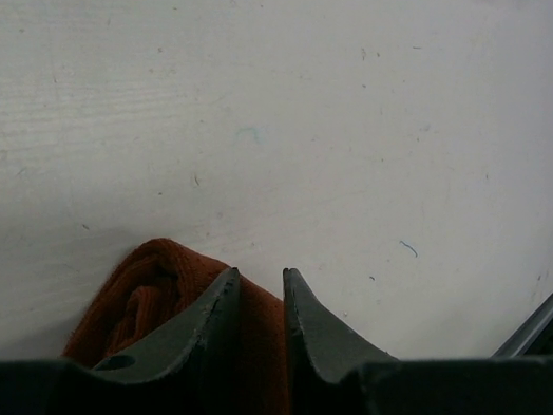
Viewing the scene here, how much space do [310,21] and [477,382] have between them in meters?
0.228

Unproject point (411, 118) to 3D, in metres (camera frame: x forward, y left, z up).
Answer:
(0.289, -0.095, 0.063)

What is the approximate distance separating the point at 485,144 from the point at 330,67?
0.202 m

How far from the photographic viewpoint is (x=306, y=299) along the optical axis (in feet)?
0.364

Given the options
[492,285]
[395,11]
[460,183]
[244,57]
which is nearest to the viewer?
[244,57]

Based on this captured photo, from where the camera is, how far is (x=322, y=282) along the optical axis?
23.2 cm

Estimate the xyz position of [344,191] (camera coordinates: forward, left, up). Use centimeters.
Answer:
(24.4, -4.1, 0.9)

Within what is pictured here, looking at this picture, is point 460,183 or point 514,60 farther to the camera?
point 514,60

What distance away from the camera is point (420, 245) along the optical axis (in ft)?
0.968

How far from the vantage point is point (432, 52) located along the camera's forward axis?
30.6 cm

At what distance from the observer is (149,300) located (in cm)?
14.8

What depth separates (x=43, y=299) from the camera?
0.477ft

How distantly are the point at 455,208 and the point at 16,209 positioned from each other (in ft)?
0.977

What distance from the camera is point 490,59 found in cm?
36.9

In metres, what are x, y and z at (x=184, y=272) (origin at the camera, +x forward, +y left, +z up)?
(0.152, 0.034, -0.024)

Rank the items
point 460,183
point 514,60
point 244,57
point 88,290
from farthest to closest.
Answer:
point 514,60 > point 460,183 > point 244,57 > point 88,290

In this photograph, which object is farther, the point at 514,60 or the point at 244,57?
the point at 514,60

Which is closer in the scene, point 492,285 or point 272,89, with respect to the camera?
point 272,89

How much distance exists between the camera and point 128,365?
0.229 ft

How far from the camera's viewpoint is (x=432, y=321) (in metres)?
0.305

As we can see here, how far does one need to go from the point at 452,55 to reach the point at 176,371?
33.7 cm

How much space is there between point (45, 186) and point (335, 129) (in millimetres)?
153

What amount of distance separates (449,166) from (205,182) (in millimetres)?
217
